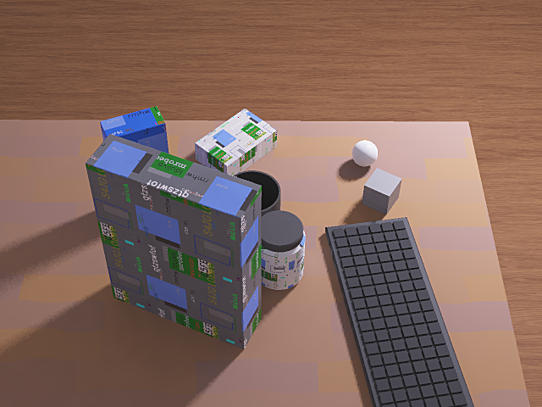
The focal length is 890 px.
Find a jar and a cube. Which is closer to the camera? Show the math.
Jar: pixel (282, 249), depth: about 123.3 cm
Cube: pixel (381, 191), depth: about 137.9 cm
Depths: 123.3 < 137.9
Closer: jar
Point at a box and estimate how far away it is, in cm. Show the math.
Position in the image: (179, 238)
Edges: (96, 214), (261, 270)
Size in pixels = sqrt((261 - 96)^2 + (270 - 214)^2) = 174 px
Physical size: about 22.7 cm
Distance = focal length * physical size / size in pixels = 890 * 22.7 / 174 = 116.1 cm
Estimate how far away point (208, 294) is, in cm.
117.4
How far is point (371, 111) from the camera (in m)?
2.45
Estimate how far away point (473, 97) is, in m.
2.49
